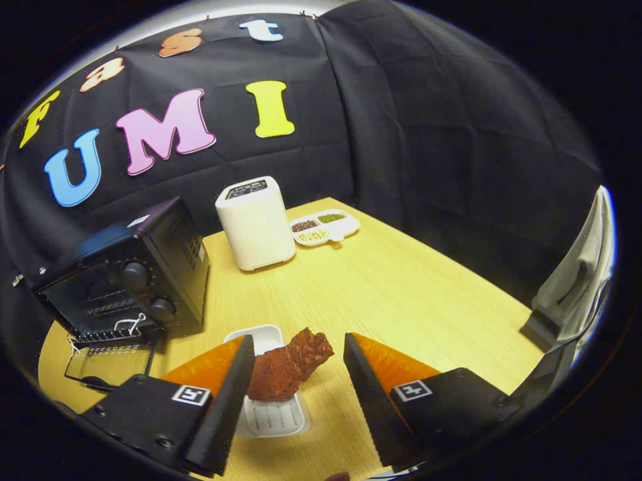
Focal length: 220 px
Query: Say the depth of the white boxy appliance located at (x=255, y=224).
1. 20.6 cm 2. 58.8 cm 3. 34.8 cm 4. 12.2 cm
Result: 3
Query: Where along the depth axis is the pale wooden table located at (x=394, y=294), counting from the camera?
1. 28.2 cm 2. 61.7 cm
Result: 1
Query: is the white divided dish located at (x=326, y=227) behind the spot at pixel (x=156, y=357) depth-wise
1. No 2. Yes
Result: 2
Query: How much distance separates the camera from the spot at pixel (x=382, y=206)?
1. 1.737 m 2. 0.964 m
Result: 2
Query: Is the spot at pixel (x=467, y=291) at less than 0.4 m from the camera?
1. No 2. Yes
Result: 2
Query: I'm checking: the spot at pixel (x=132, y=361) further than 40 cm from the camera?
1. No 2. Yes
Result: 1
